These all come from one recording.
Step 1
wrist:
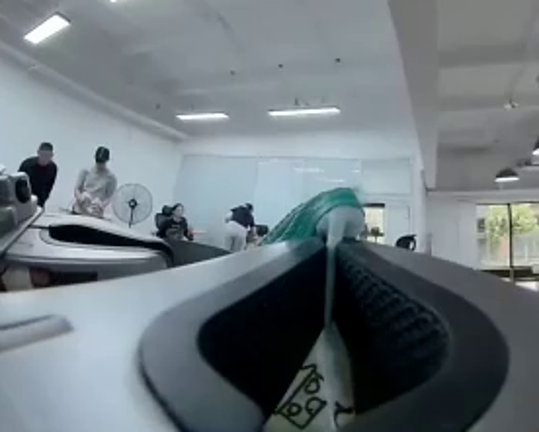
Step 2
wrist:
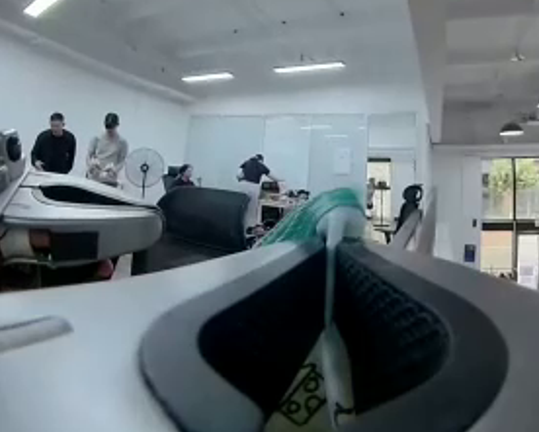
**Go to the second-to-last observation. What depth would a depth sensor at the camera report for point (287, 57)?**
4.28 metres

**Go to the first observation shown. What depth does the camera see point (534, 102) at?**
3.73 metres

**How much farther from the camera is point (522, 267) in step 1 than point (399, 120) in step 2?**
0.85 metres

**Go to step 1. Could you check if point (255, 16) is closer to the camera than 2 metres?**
No

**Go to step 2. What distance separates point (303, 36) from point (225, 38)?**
1.60 metres

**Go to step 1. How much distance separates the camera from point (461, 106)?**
4.41 metres

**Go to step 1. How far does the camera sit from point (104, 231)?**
0.25 metres

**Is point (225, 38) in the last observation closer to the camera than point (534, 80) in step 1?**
No

